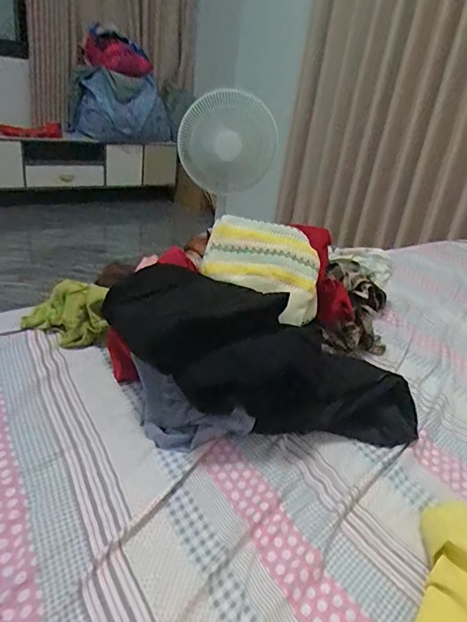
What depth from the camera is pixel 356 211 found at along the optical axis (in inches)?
87.63

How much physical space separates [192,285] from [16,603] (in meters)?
0.453

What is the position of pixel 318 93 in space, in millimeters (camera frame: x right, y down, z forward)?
(400, -1017, 2161)

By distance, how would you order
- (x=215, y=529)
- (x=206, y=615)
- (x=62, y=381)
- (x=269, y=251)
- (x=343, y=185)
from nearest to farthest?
(x=206, y=615), (x=215, y=529), (x=62, y=381), (x=269, y=251), (x=343, y=185)

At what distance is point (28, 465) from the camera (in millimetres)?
532

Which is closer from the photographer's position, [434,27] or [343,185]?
[434,27]

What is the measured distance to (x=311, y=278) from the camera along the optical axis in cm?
74.1

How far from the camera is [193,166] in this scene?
1.581 meters

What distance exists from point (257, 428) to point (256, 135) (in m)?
1.188

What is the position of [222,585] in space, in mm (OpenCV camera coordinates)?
(-10, 261, 439)

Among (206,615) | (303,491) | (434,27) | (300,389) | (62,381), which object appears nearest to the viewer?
(206,615)

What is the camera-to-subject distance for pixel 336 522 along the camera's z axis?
0.518 m

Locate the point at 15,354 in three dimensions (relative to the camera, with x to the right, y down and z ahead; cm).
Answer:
(-33.3, 6.6, 70.6)

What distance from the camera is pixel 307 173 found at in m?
2.432

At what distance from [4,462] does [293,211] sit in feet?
7.605

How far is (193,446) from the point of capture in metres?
0.591

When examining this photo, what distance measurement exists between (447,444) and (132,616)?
1.579ft

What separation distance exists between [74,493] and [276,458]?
24.7 cm

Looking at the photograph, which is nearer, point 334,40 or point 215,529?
point 215,529

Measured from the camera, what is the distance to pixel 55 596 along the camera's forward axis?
0.413 metres

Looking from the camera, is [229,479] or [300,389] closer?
[229,479]

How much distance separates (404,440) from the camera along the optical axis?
652 millimetres

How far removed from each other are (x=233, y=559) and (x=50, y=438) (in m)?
0.265
